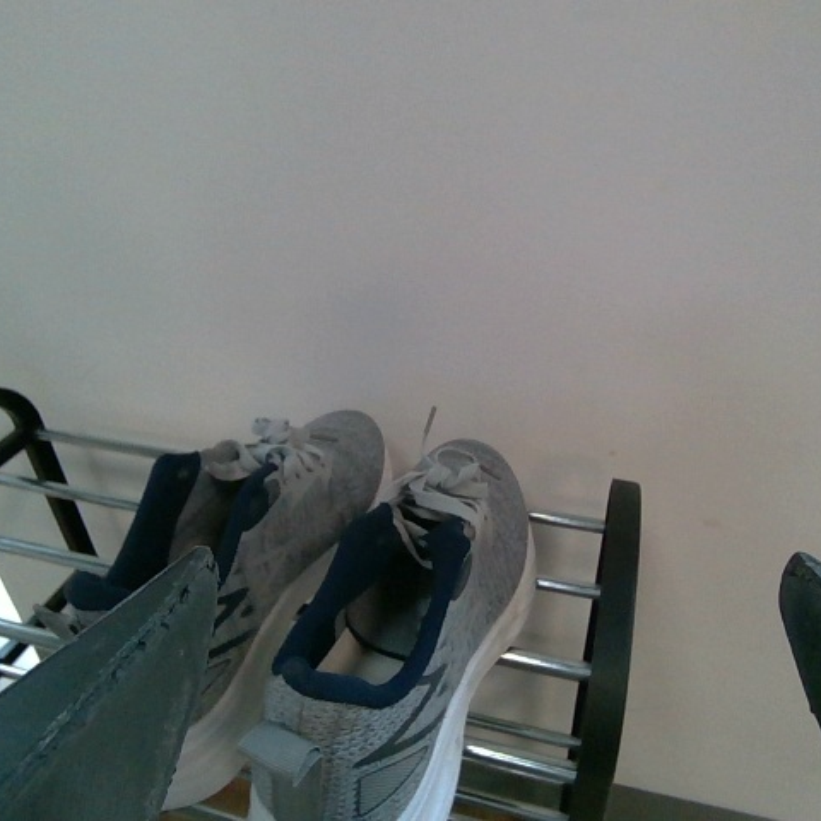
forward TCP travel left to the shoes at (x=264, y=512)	18.2 centimetres
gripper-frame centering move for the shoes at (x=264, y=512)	9.3 centimetres to the left / 13.1 centimetres down
